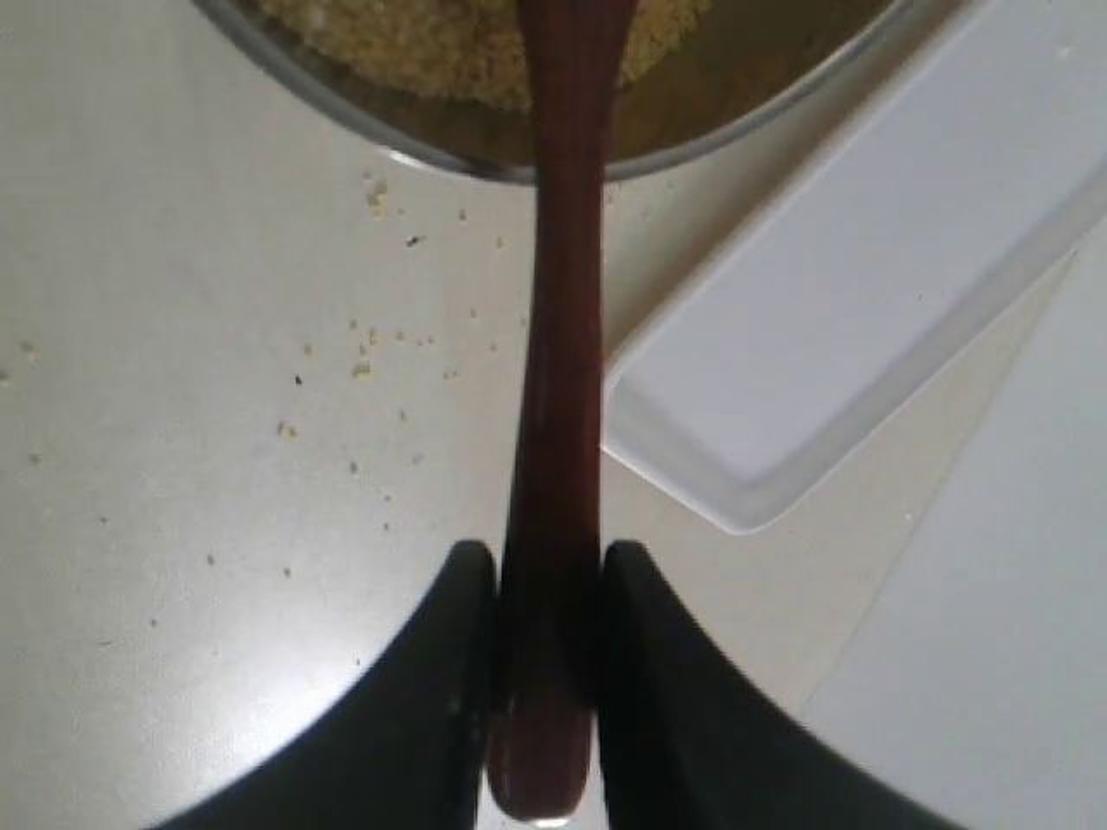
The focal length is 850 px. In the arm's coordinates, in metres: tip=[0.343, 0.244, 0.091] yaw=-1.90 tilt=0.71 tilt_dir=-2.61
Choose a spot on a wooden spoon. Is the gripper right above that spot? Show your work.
Wooden spoon: at (543, 678)
Spot straight below the gripper: (293, 247)
Error right in the image ≈ -0.008 m (measured in the arm's xy plane; from this camera angle, the point appears right of the landing spot)
Error up in the image ≈ 0.008 m (measured in the arm's xy plane; from this camera angle, the point appears below the landing spot)
Image right, in the arm's axes = (cos(yaw), sin(yaw)) = (cos(-1.90), sin(-1.90)) = (-0.323, -0.946)
Image up, in the arm's axes = (-sin(yaw), cos(yaw)) = (0.946, -0.323)
Move = error right × image right + error up × image up = -0.008 × (-0.323, -0.946) + 0.008 × (0.946, -0.323) = (0.010, 0.005) m
Goal = tip + move = (0.343, 0.244) + (0.010, 0.005) = (0.353, 0.249) m
Length of the move = √(0.010² + 0.005²) = 0.011 m
Lined up (within 0.02 m)? 0.011 < 0.02, so yes
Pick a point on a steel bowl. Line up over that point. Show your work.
Steel bowl: at (755, 56)
Spot straight below the gripper: (293, 247)
Error right in the image ≈ 0.058 m
Error up in the image ≈ 0.052 m
Image right, in the arm's axes = (cos(yaw), sin(yaw)) = (cos(-1.90), sin(-1.90)) = (-0.323, -0.946)
Image up, in the arm's axes = (-sin(yaw), cos(yaw)) = (0.946, -0.323)
Move = error right × image right + error up × image up = 0.058 × (-0.323, -0.946) + 0.052 × (0.946, -0.323) = (0.030, -0.072) m
Goal = tip + move = (0.343, 0.244) + (0.030, -0.072) = (0.373, 0.172) m
Length of the move = √(0.030² + (-0.072)²) = 0.078 m
Already lined up (within 0.02 m)? 0.078 ≥ 0.02, so no
